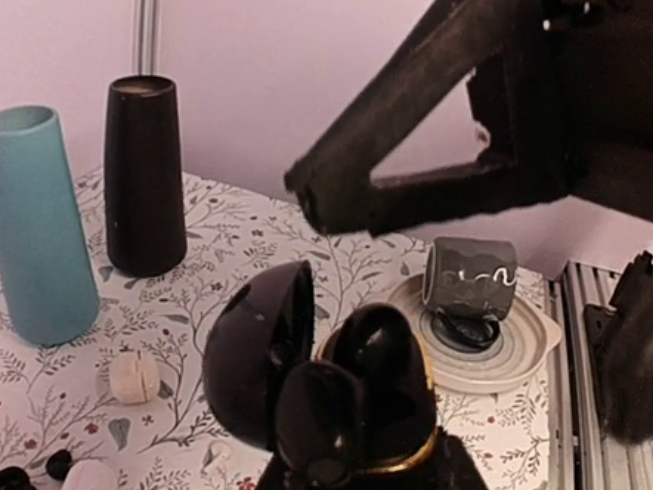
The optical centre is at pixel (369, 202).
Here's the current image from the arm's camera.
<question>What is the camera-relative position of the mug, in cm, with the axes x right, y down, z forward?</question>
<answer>(10.7, 7.6, 50.6)</answer>
